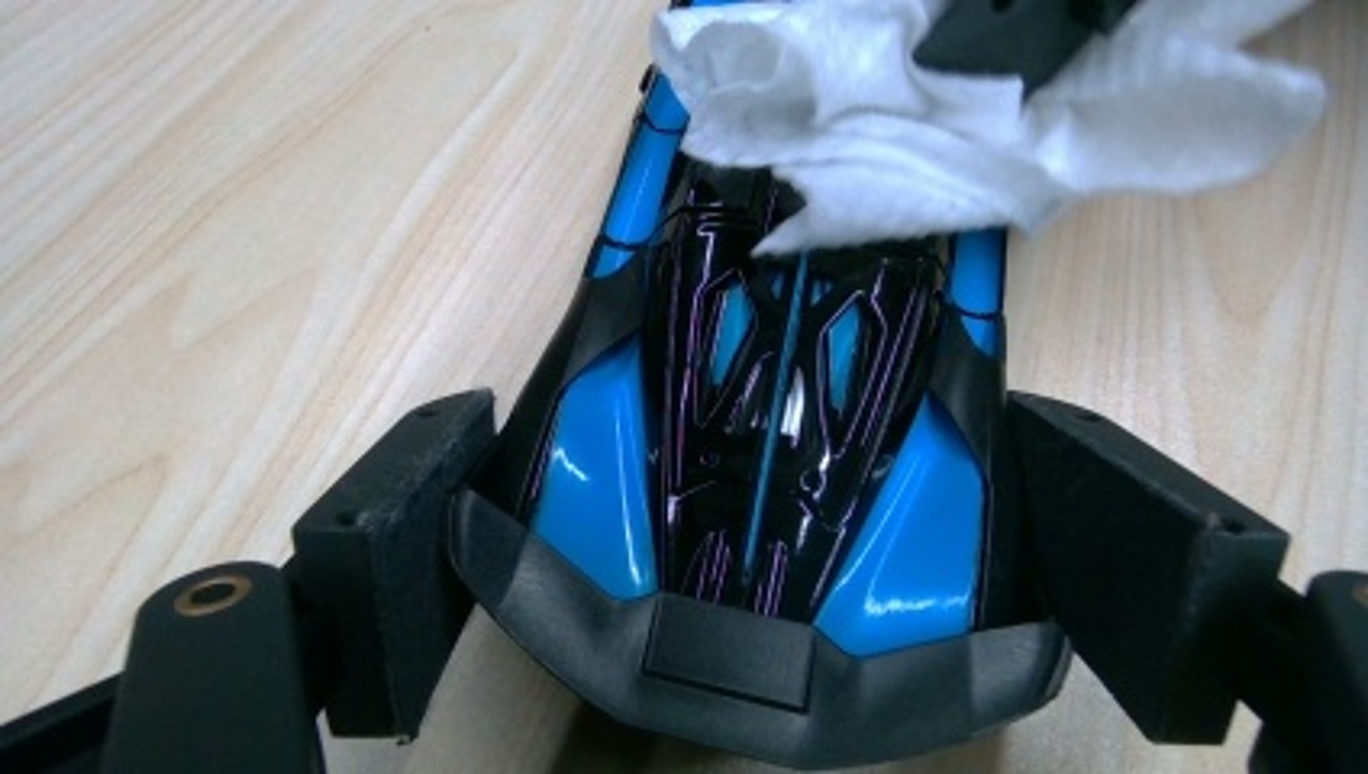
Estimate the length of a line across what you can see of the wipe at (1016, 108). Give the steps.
Real span ≈ 7.0 cm
Opposite edges: (688, 134), (1322, 85)
Span in the image = √((1322 − 688)² + (134 − 85)²) = 636 px
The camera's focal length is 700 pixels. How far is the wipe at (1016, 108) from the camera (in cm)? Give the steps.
Distance = focal length × real span / span in the image = 700 × 7.0 / 636 = 7.7 cm
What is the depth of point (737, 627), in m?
0.067
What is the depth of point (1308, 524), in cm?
11.0
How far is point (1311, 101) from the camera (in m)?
0.077
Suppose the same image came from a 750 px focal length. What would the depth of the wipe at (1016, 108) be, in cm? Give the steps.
Distance = focal length × real span / span in the image = 750 × 7.0 / 636 = 8.3 cm
